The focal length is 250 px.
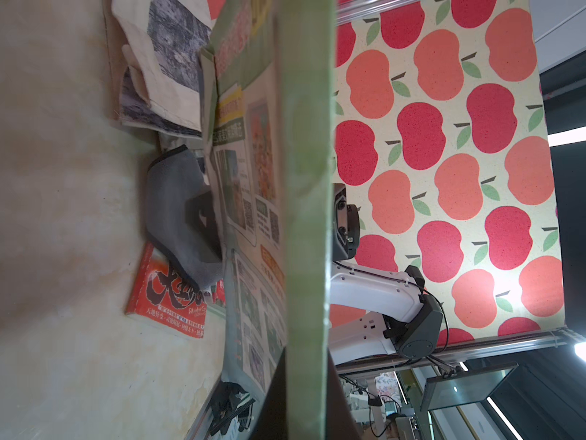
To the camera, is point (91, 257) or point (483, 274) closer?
point (91, 257)

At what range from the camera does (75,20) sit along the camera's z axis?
1.072ft

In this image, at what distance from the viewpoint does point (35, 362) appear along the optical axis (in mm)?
220

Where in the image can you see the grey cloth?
(177,213)

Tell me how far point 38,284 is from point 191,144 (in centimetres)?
29.9

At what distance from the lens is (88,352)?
0.861ft

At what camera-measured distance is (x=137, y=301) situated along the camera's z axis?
318mm

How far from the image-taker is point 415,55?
0.697 metres

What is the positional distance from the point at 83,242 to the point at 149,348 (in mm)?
153

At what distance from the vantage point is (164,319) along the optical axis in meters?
0.354

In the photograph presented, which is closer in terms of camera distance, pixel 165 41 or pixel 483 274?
pixel 165 41

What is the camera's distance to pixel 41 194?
251 millimetres

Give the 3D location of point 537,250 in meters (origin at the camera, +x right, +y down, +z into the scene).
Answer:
(0.751, 0.086, 0.712)

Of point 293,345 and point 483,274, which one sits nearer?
point 293,345

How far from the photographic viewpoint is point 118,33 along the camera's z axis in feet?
1.287

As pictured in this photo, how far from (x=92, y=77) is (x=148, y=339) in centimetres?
33.4

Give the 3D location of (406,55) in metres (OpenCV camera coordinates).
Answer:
(0.338, -0.455, 0.700)

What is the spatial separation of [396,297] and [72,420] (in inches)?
16.50
